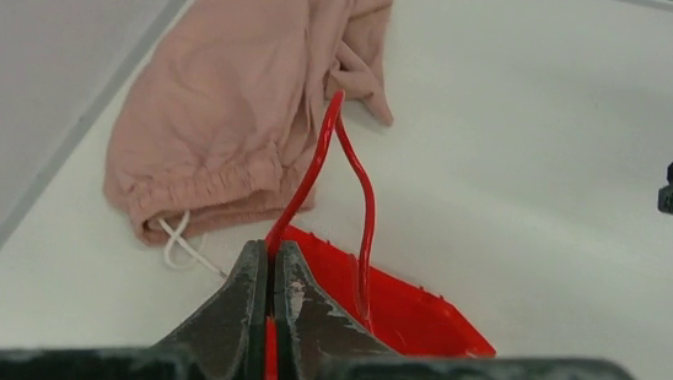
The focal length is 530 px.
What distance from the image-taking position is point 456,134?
0.51m

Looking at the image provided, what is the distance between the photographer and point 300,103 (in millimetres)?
488

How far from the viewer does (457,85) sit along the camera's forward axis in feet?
1.75

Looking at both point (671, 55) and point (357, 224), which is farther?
point (671, 55)

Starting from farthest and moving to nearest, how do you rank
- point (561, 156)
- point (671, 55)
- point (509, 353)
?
point (671, 55), point (561, 156), point (509, 353)

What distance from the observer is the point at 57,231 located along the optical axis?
49.7 cm

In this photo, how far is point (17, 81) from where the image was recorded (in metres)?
0.48

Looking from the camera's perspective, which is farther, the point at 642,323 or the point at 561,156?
the point at 561,156

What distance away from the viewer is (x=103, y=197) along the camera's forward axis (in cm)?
51.0

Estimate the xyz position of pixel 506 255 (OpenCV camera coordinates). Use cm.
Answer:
(13.8, 5.4, 45.4)

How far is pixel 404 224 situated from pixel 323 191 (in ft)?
0.26

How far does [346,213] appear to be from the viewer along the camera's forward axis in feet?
1.58

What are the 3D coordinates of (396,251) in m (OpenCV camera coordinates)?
(0.049, 0.053, 0.462)

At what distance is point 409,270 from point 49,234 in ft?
1.14

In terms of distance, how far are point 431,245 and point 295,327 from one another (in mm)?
387

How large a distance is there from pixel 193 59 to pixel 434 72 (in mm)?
243

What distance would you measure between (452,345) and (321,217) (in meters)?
0.16

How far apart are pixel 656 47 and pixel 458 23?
184mm

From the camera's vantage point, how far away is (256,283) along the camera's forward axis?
107 mm

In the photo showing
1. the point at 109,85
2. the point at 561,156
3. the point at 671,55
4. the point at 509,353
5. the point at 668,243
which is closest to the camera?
the point at 509,353

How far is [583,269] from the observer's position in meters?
0.45

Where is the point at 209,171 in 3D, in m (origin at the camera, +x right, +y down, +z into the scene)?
(-0.112, -0.017, 0.456)

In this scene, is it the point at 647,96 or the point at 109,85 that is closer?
the point at 647,96
